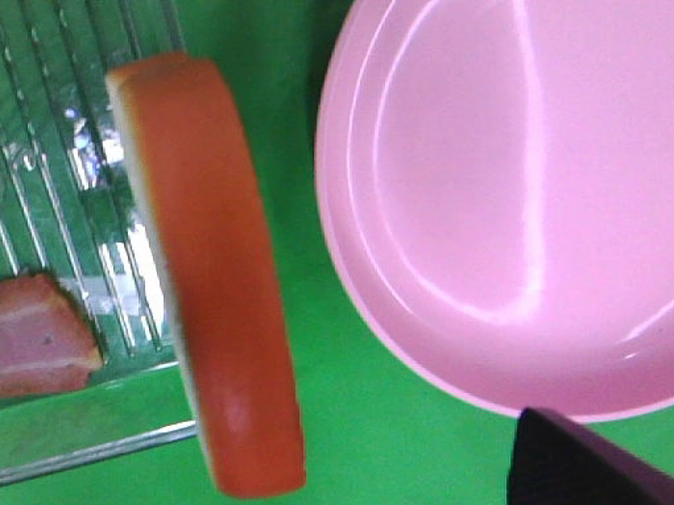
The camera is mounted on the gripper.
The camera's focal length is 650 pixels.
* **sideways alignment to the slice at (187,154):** 11 mm to the left.
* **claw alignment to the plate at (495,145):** 93 mm to the right / 35 mm up.
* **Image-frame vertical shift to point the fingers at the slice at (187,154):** Up.
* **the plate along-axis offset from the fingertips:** 144 mm.
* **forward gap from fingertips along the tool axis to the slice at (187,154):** 16 mm.
